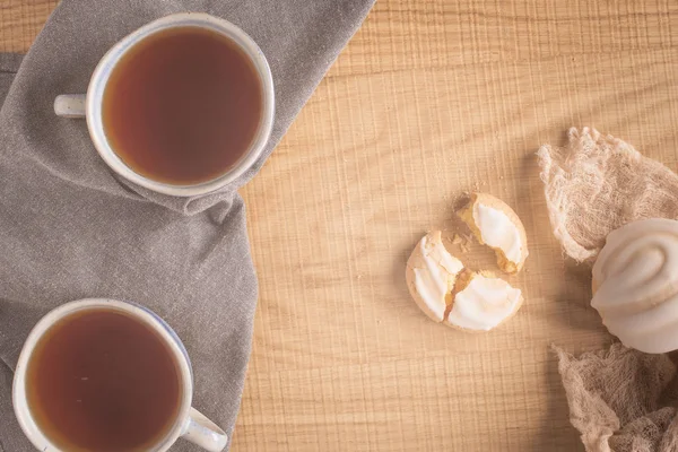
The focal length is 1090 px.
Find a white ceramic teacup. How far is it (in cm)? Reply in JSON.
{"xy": [104, 74], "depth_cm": 56.4}
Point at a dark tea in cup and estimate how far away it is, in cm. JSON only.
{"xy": [183, 105], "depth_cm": 57.2}
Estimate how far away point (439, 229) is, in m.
0.683
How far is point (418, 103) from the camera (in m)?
0.680
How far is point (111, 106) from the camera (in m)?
0.571
